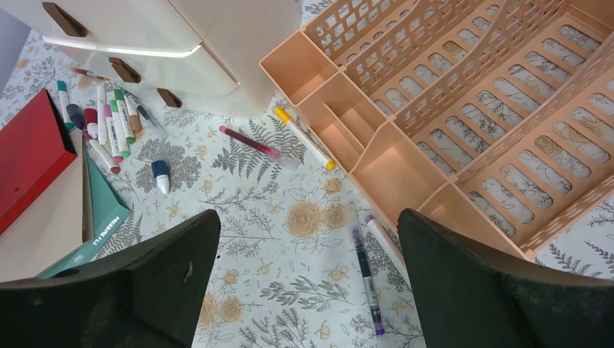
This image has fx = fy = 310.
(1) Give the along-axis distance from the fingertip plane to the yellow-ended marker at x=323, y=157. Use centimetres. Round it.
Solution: 19 centimetres from the fingertips.
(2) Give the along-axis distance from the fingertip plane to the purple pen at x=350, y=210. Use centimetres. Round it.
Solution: 13 centimetres from the fingertips.
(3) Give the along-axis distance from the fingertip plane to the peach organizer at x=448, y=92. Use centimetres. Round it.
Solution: 20 centimetres from the fingertips.
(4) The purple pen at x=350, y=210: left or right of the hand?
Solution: Should be right.
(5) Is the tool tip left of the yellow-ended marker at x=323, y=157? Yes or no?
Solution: Yes
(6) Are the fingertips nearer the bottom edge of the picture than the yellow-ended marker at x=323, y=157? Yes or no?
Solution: Yes.
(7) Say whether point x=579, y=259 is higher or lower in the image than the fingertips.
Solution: Point x=579, y=259 is lower in the image.
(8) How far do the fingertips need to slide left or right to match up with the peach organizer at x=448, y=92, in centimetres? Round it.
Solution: 15 centimetres right.
